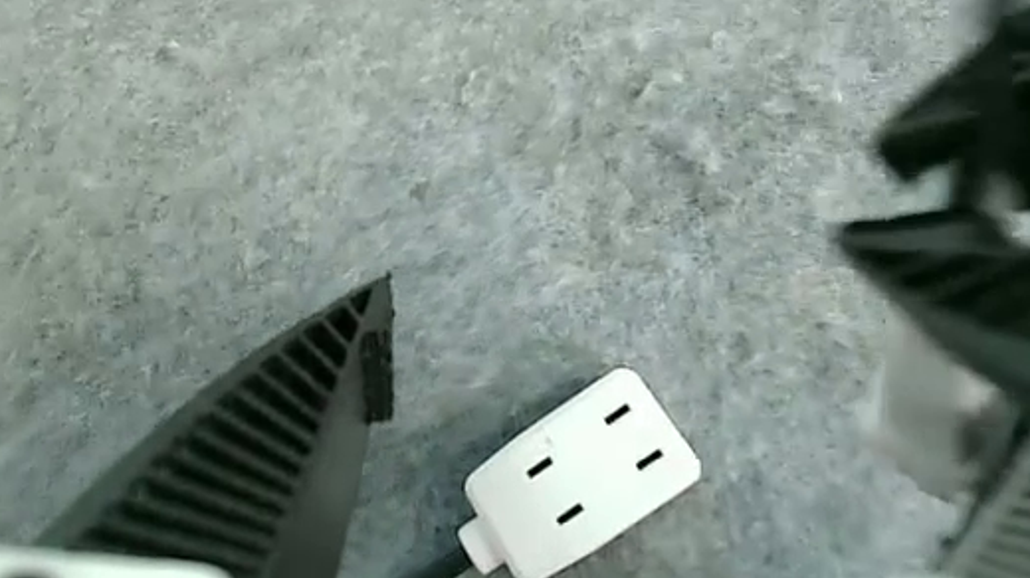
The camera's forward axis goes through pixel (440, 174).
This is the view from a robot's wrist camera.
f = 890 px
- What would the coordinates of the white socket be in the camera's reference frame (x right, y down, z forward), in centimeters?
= (3.2, 6.8, 20.1)
